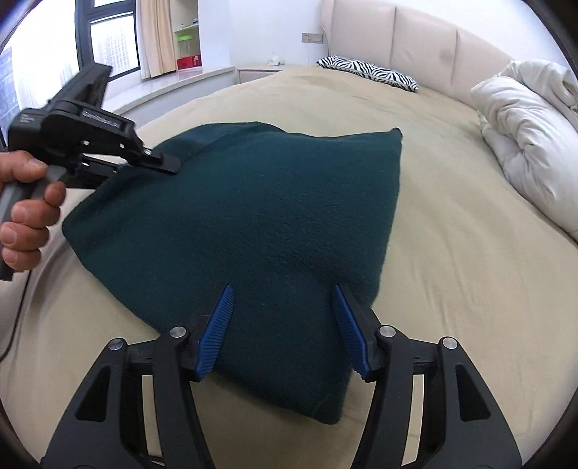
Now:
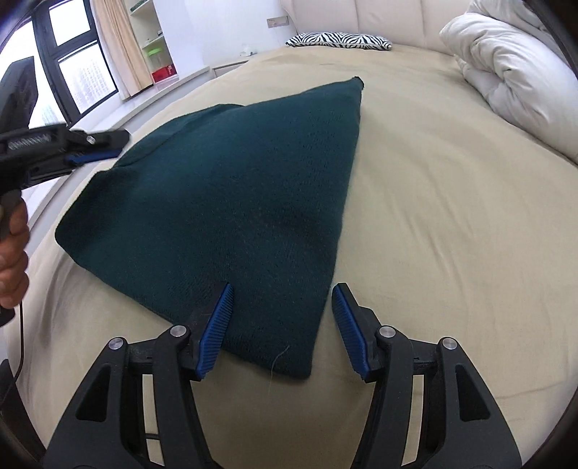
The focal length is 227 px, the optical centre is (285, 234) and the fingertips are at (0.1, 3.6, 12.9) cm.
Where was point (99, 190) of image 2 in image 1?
[122, 188]
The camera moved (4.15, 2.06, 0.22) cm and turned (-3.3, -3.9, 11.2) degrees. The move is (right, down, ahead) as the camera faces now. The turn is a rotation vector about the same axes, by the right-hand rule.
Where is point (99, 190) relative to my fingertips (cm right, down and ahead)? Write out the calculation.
In image 1: (122, 188)
Lens distortion: too large to triangulate
Depth ≈ 17.8 cm
Right of the camera ≈ -19.8 cm
Down from the camera ≈ -4.7 cm
From the fingertips = (right, down, depth) − fingertips = (-19.8, -4.7, 17.8) − (0.1, 3.6, 12.9) = (-19.9, -8.3, 4.9) cm
If I closed now, would that point be between the fingertips? no
